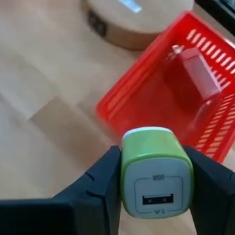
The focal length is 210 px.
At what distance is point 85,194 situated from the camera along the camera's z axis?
0.203 ft

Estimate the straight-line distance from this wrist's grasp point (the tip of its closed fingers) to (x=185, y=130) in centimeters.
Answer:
14.2

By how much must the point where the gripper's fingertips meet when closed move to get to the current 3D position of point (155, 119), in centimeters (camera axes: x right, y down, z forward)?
(2.4, -1.7, 12.9)

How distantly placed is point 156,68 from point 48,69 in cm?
12.2

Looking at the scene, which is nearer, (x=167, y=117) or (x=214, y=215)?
(x=214, y=215)

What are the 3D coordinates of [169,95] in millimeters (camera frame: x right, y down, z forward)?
(62, -26, 247)

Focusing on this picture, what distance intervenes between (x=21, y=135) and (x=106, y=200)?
17.7cm

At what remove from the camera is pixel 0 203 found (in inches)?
1.46

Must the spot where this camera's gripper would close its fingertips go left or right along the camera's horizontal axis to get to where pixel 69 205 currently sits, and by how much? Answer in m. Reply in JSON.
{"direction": "left", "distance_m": 0.028}

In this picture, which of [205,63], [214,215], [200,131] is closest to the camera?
[214,215]

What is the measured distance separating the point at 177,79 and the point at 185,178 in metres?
0.17

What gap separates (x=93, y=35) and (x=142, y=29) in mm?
63

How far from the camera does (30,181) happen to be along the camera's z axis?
0.20m

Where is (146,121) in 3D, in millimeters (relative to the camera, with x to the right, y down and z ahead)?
(33, 5, 234)

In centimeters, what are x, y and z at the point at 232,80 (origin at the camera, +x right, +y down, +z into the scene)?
(13.5, -4.3, 23.6)

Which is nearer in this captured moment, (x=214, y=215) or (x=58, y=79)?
(x=214, y=215)

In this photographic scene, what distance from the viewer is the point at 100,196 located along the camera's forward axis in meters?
0.06

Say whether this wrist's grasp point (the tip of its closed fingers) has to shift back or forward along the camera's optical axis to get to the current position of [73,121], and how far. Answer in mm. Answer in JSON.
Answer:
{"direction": "forward", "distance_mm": 119}

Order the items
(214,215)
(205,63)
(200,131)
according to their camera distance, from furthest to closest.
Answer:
(200,131) → (205,63) → (214,215)

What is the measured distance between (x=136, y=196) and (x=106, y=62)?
196mm

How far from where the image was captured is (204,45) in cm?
23.0

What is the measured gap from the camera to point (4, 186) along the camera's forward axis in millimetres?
201

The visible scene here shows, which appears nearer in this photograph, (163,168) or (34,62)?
(163,168)

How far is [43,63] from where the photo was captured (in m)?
0.24

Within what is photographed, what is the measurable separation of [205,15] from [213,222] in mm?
306

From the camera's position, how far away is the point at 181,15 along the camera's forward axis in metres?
0.21

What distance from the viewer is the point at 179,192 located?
81 mm
